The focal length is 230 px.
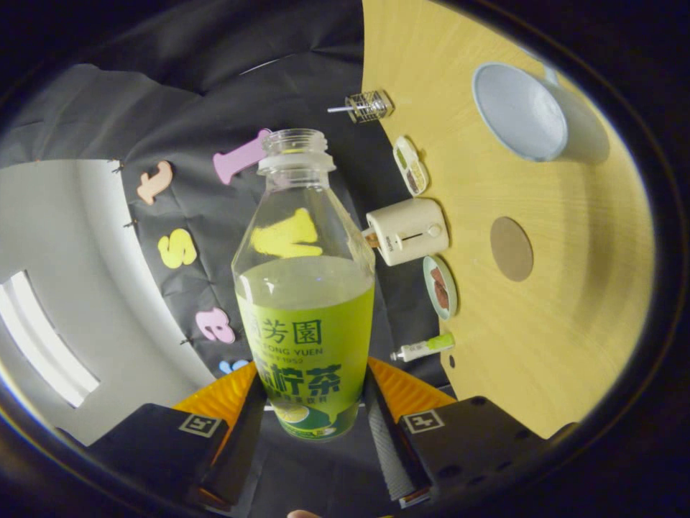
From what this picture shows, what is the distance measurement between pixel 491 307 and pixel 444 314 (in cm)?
27.5

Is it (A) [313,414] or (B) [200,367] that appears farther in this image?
(B) [200,367]

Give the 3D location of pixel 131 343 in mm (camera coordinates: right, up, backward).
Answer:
(-1301, -611, -866)

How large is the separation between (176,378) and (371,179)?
180.2 cm

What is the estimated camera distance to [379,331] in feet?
3.011

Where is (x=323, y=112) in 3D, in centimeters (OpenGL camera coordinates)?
(-5.2, 59.0, -65.3)

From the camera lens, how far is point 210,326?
3.305ft

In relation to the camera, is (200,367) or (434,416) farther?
(200,367)

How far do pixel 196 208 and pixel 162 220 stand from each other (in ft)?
0.777

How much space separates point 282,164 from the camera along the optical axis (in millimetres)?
85

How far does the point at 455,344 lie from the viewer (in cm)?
75.8

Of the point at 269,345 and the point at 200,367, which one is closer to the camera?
the point at 269,345

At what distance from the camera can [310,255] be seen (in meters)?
0.081

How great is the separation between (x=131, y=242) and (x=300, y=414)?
1.418 metres

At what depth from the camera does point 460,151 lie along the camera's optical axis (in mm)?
358

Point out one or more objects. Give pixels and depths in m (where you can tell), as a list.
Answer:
- cup (520, 111)
- table (567, 288)
- bottle (306, 288): 0.078 m
- round coaster (511, 248): 0.328 m

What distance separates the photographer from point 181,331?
40.93 inches

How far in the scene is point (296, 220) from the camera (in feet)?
0.271
